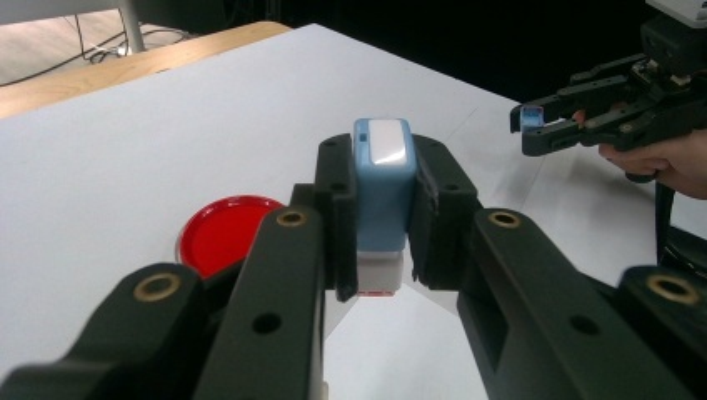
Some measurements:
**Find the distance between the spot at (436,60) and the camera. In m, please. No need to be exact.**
1.10 metres

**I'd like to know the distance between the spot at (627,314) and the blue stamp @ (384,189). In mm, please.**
58 millimetres

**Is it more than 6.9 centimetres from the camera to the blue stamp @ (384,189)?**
yes

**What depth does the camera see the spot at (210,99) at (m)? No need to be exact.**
0.36 metres

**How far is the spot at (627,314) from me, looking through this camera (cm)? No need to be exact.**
6 centimetres

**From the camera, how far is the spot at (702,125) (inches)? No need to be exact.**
10 inches

